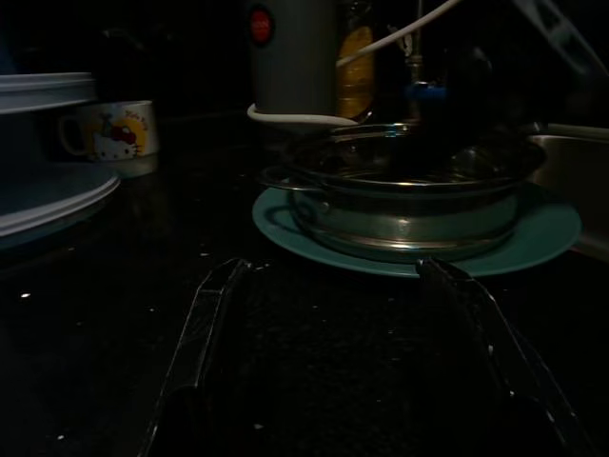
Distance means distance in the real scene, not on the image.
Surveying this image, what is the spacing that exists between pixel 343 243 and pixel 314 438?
0.386 feet

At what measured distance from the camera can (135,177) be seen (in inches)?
17.97

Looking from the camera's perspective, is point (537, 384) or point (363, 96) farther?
point (363, 96)

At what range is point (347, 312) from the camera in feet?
0.639

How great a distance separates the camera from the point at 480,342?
7.2 centimetres

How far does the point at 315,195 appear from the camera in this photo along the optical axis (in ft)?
0.787

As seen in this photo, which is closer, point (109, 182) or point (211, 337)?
point (211, 337)

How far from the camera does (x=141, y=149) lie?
45.2cm

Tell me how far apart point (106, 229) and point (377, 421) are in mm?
268

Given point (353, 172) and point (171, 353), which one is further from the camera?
point (353, 172)

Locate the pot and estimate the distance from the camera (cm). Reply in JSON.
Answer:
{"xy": [410, 201], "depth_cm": 20.6}

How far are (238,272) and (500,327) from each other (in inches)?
2.30

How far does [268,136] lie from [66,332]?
385 mm

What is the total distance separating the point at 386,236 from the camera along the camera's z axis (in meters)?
0.219

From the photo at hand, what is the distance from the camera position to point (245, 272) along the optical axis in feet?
0.326

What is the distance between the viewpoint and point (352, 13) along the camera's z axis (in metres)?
0.575

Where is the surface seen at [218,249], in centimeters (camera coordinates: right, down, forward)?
(-6.2, 1.9, 27.0)

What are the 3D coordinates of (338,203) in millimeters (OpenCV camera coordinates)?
(18, -12, 228)
